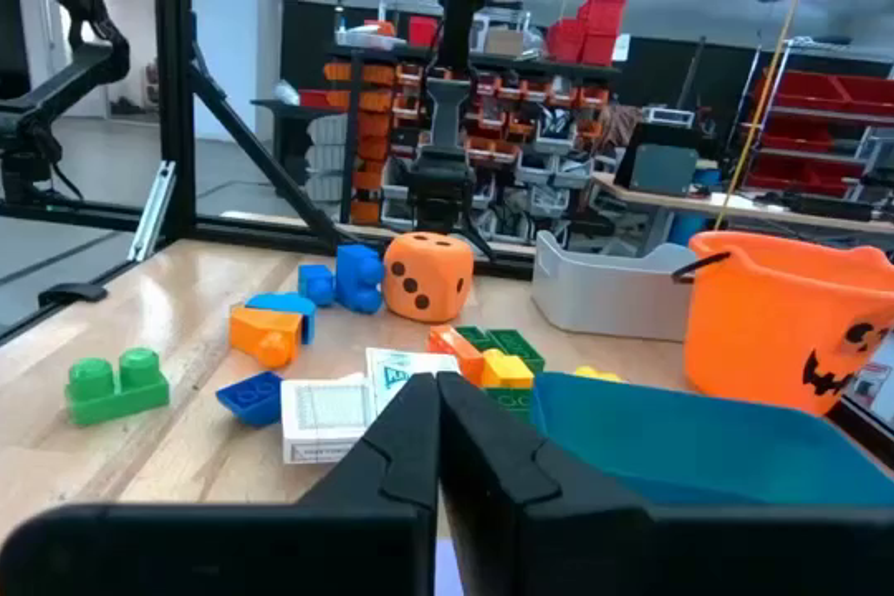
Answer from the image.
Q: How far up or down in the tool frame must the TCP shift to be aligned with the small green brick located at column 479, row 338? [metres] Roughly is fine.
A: It's 0.15 metres down.
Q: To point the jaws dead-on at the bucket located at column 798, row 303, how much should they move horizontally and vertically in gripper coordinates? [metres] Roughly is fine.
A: Shift 0.30 metres to the right and 0.08 metres down.
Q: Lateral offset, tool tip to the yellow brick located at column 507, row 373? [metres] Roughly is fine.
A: 0.09 metres to the right, more or less.
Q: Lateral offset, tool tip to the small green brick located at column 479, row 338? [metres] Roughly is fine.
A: 0.08 metres to the right, more or less.
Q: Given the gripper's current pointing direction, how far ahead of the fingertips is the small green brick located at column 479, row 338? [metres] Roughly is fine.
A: 0.36 metres from the fingertips.
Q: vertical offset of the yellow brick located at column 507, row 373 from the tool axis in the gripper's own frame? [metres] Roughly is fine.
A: The gripper should go 0.15 metres down.
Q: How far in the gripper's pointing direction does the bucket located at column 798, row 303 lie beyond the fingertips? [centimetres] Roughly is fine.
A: About 27 centimetres, forward only.
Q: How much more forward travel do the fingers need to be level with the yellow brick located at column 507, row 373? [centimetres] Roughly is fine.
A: 28 centimetres forward.
